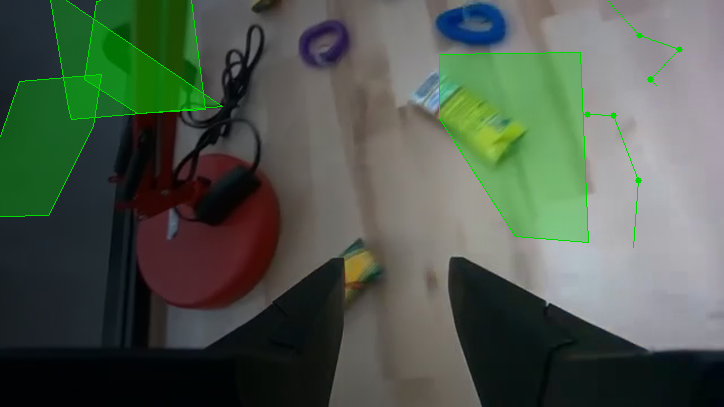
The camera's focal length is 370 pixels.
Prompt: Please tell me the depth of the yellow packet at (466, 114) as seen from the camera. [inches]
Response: The yellow packet at (466, 114) is at a depth of 11.1 inches.

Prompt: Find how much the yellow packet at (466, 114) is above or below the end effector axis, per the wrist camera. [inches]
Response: The up/down offset of the yellow packet at (466, 114) from the tool axis, in the gripper frame, is 1.1 inches up.

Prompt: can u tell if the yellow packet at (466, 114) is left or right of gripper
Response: To center on the yellow packet at (466, 114), the arm must translate right.

